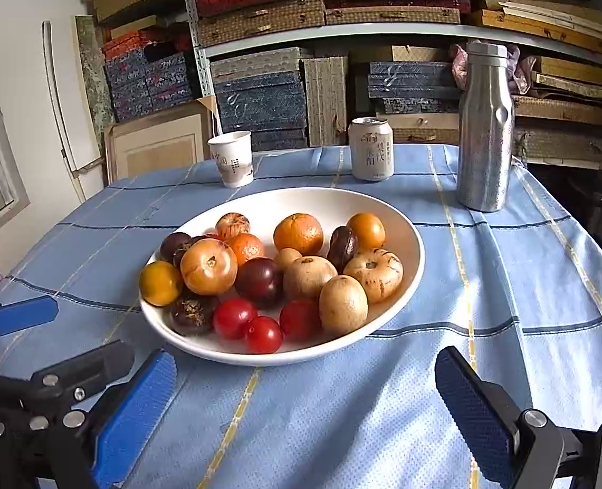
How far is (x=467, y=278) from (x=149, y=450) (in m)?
0.29

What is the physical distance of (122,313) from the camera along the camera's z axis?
292 mm

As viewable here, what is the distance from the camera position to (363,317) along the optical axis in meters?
0.20

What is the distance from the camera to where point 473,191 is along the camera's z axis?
0.37 metres

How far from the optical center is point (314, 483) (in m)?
0.14

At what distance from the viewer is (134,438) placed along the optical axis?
72 mm

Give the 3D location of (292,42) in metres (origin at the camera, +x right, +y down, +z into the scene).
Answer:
(-0.042, -0.877, 1.218)

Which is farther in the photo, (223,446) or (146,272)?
(146,272)

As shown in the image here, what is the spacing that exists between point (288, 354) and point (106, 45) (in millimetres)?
1898

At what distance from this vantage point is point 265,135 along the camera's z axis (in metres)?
1.40

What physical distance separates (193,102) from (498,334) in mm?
1433

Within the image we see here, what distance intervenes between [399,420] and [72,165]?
67.09 inches

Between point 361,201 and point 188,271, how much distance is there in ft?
0.68

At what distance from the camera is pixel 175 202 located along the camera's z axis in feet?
1.71

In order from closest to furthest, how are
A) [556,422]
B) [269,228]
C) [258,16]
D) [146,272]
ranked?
[556,422], [146,272], [269,228], [258,16]

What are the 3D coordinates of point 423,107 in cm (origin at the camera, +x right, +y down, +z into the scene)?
(49.3, -55.8, 116.8)

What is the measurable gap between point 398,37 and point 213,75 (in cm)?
82.6

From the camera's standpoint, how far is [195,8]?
1.08 meters

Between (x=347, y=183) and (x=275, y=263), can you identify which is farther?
(x=347, y=183)

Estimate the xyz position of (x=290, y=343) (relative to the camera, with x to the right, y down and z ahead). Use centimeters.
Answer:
(-0.8, 7.0, 22.5)

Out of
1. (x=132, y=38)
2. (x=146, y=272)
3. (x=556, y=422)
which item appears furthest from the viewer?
(x=132, y=38)

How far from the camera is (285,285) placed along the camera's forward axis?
251 millimetres

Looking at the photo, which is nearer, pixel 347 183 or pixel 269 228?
pixel 269 228
